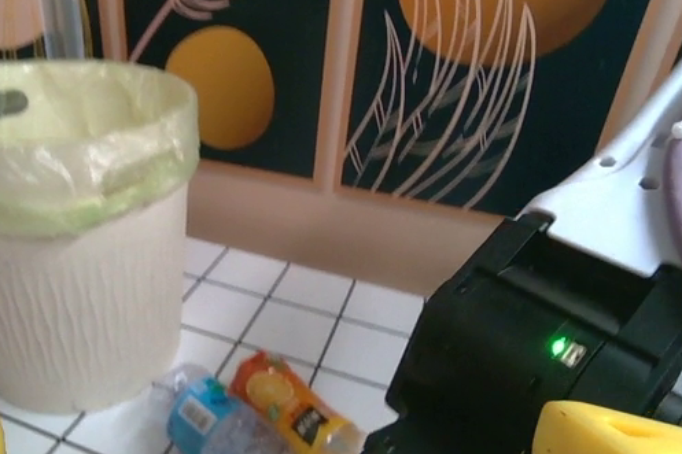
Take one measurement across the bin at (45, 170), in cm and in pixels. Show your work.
True span ≈ 37.3 cm
Opposite edges: (40, 61), (40, 410)
Span in pixels = 410 - 61 = 349 px
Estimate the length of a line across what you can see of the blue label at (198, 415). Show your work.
True span ≈ 6.5 cm
Opposite edges: (177, 446), (221, 384)
Span in pixels = √((221 - 177)² + (446 - 384)²) = 76 px
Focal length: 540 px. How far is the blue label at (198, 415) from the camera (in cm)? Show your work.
Distance = focal length · true span / span in pixels = 540 · 6.5 / 76 = 46.2 cm
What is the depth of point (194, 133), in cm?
49.4
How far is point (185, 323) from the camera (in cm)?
68.5
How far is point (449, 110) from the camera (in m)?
0.702
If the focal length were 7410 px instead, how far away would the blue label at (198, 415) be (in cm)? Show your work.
Distance = focal length · true span / span in pixels = 7410 · 6.5 / 76 = 633.8 cm
